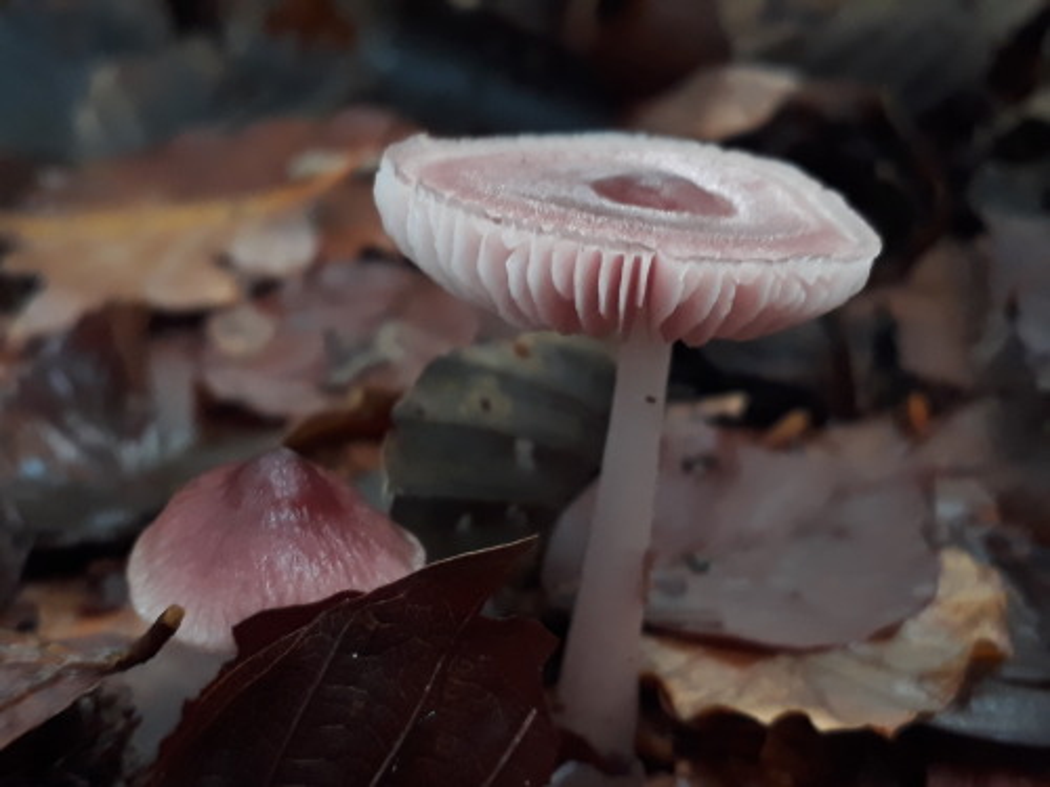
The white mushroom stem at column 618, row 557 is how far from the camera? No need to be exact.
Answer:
16 centimetres
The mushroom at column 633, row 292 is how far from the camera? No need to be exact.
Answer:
14 centimetres
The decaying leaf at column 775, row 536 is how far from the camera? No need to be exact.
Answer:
18 centimetres
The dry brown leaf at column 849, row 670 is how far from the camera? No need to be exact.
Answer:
16 centimetres
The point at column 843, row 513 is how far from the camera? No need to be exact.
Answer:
19 centimetres
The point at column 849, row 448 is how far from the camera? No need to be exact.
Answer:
20 centimetres
